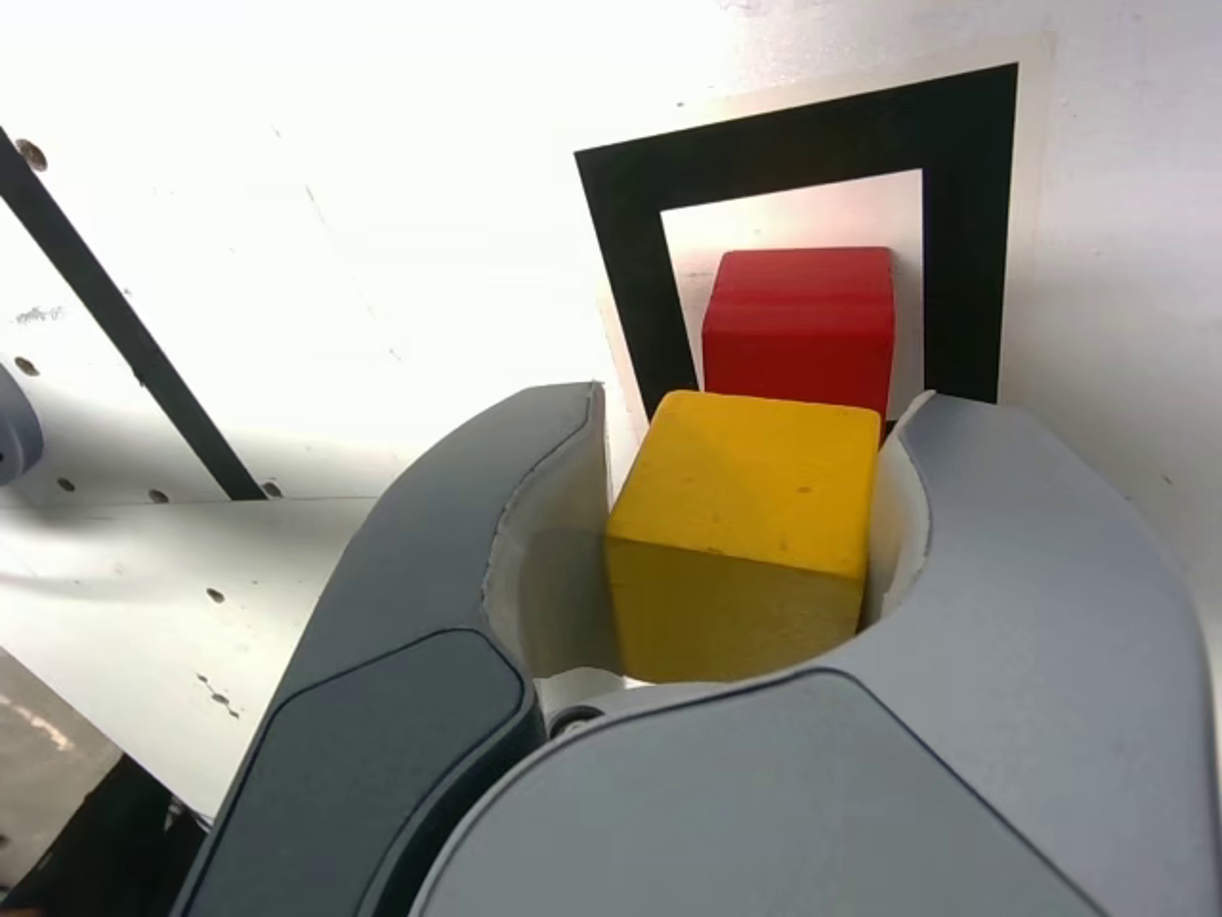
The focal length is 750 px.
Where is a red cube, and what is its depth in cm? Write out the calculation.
Pixel: (799, 319)
Edge pixels: (706, 313), (894, 334)
Size in the image = sqrt((894 - 706)^2 + (334 - 313)^2) = 189 px
Real size: about 4.0 cm
Depth = focal length * real size / size in the image = 750 * 4.0 / 189 = 15.9 cm
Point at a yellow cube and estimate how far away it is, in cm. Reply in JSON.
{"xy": [787, 501], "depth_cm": 10.5}
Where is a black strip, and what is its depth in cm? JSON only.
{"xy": [167, 392], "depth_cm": 27.7}
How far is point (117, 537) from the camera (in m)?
0.355
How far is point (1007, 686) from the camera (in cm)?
5.9
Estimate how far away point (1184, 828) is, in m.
0.050
